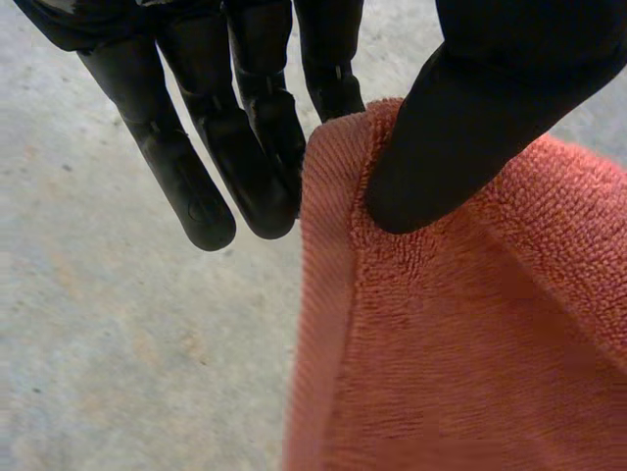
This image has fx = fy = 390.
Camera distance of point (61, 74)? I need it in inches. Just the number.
25

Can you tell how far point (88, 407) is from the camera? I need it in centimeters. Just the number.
51

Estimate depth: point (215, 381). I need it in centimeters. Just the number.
53

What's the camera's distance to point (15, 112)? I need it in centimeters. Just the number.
61

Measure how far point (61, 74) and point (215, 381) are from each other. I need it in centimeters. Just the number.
56

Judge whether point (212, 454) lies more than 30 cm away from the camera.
Yes.

